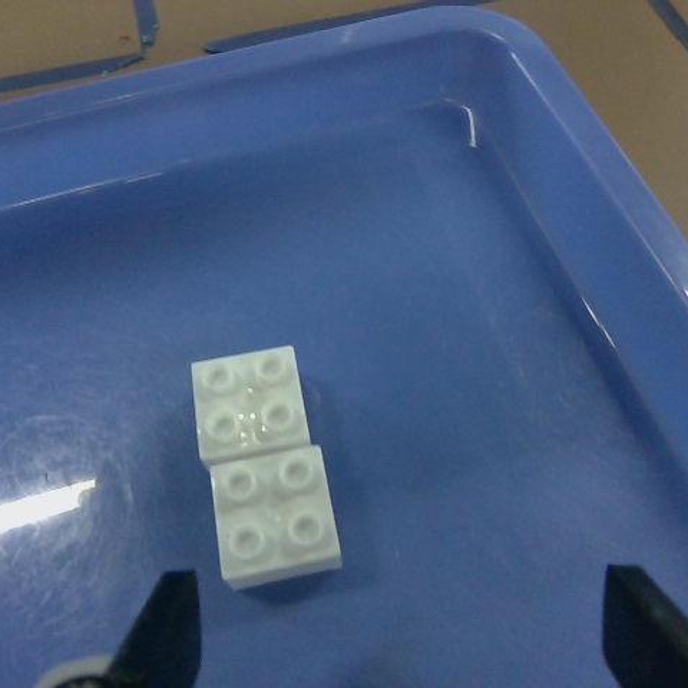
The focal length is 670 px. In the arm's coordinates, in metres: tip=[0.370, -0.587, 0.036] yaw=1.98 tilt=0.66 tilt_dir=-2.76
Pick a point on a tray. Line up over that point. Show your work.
Tray: pixel (394, 197)
Going straight down, the gripper lands at: (389, 609)
Error right in the image ≈ 0.010 m
Error up in the image ≈ 0.151 m
Image right, in the arm's axes = (cos(yaw), sin(yaw)) = (cos(1.98), sin(1.98)) = (-0.398, 0.917)
Image up, in the arm's axes = (-sin(yaw), cos(yaw)) = (-0.917, -0.398)
Move = error right · image right + error up · image up = 0.010 · (-0.398, 0.917) + 0.151 · (-0.917, -0.398) = (-0.142, -0.051) m
Target = tip + move = (0.370, -0.587) + (-0.142, -0.051) = (0.228, -0.638) m
Length of the move = √((-0.142)² + (-0.051)²) = 0.151 m
Lined up to begin with (within 0.02 m)? 0.151 ≥ 0.02, so no
